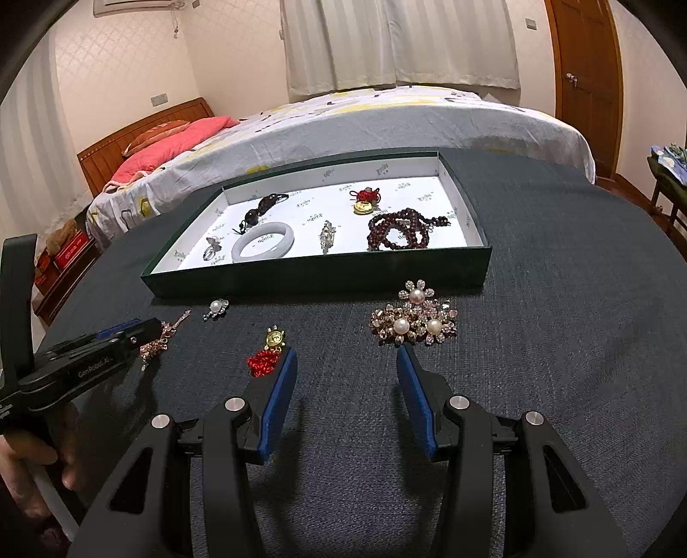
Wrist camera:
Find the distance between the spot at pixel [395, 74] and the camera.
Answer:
I'd say 133.0 cm.
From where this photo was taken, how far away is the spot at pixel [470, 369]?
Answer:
It's 13.4 cm away.
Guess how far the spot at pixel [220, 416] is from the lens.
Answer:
Estimated at 6.8 cm.
